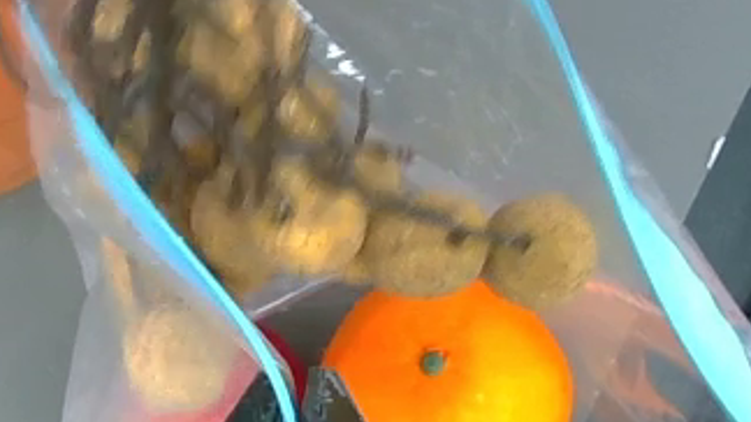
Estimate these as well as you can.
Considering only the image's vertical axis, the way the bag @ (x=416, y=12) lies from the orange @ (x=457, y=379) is up.
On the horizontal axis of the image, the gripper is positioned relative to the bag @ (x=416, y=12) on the left.
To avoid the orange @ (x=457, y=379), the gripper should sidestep left.
